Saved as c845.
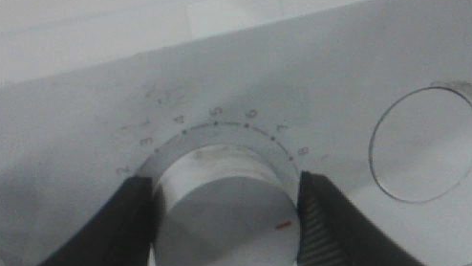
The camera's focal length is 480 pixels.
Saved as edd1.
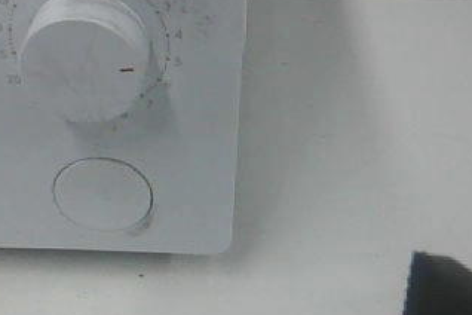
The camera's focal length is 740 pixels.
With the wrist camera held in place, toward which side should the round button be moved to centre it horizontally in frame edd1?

right

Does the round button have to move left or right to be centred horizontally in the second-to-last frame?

left

